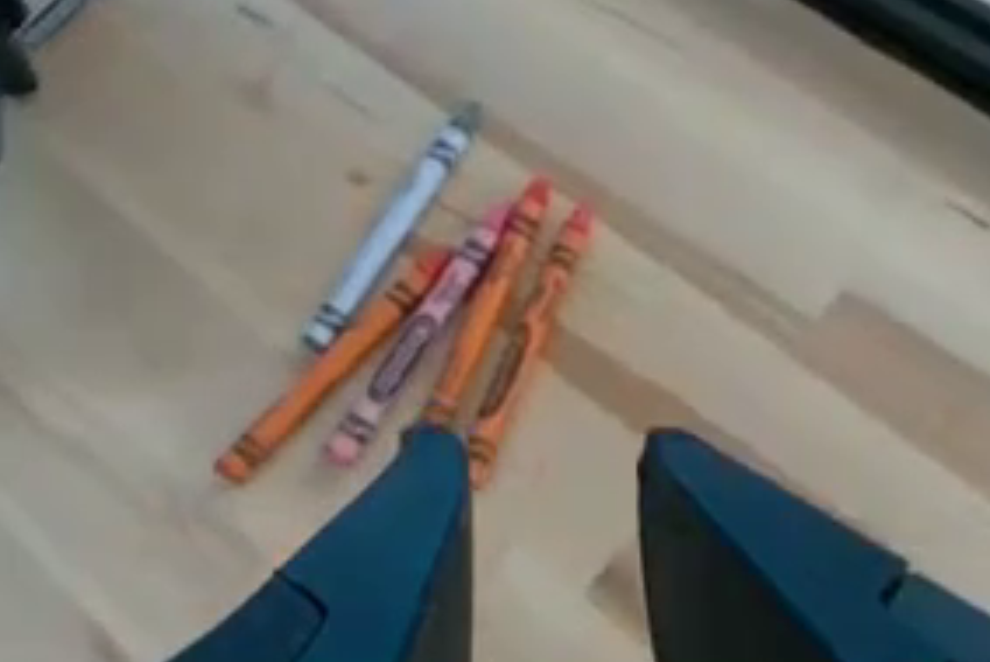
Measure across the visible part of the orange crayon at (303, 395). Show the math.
Actual size: about 9.0 cm
Opposite edges: (225, 476), (445, 251)
Apparent size = sqrt((445 - 225)^2 + (476 - 251)^2) = 315 px
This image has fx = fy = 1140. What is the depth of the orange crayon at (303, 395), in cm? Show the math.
Distance from the camera = focal length * actual size / apparent size = 1140 * 9.0 / 315 = 32.6 cm
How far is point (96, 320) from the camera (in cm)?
34.4
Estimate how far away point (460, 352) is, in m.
0.322
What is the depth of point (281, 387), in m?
0.330
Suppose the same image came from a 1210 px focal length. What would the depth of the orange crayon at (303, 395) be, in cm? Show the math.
Distance from the camera = focal length * actual size / apparent size = 1210 * 9.0 / 315 = 34.6 cm
